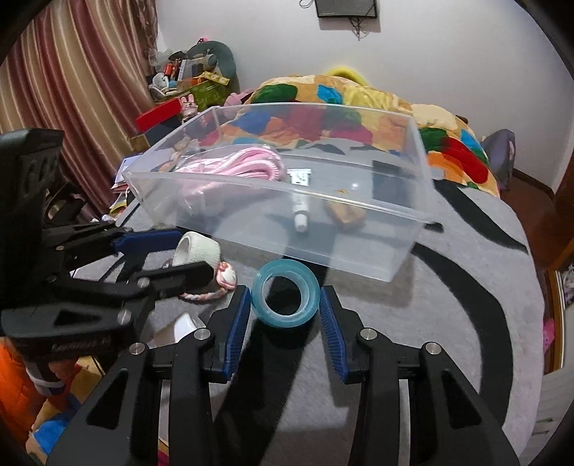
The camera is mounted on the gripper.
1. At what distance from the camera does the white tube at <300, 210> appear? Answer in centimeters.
Close to 12.6 centimeters.
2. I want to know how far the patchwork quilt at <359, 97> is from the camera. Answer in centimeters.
Close to 64.2 centimeters.
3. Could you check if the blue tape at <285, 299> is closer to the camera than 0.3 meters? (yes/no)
yes
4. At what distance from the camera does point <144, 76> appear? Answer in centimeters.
Approximately 126.9 centimeters.
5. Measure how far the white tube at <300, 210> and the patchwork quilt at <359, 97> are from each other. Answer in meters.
approx 0.759 meters
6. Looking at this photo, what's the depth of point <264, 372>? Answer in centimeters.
Roughly 12.0 centimeters.
